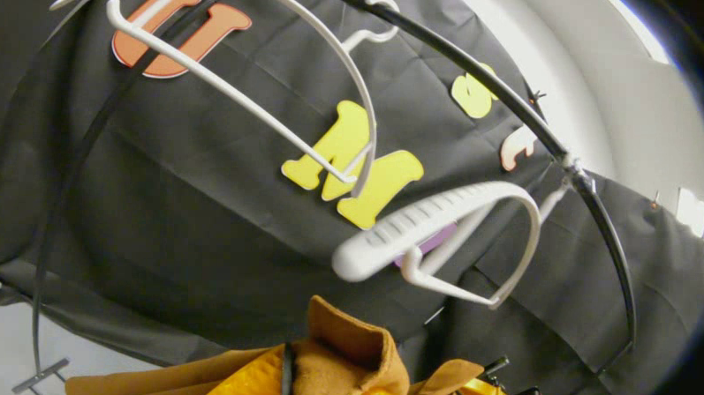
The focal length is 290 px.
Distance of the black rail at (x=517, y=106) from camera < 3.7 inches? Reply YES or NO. NO.
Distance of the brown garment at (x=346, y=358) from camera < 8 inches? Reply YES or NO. YES.
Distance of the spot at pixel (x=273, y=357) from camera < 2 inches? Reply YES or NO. NO.
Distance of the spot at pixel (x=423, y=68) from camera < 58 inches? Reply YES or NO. YES.
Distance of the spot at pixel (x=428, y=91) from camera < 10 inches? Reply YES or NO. NO.
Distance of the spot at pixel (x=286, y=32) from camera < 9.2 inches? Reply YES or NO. NO.
